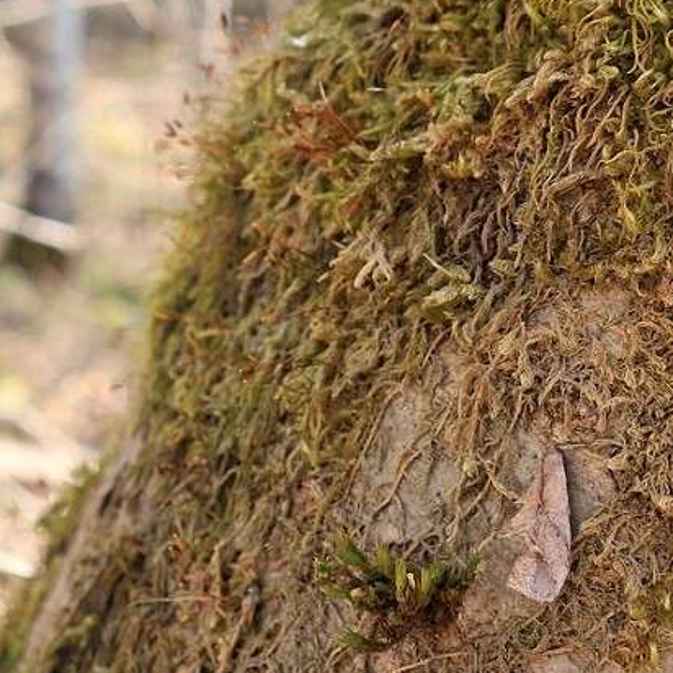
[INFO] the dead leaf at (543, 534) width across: 0.8 cm
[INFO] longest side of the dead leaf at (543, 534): 2.0 cm
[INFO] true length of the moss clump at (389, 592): 2.0 cm
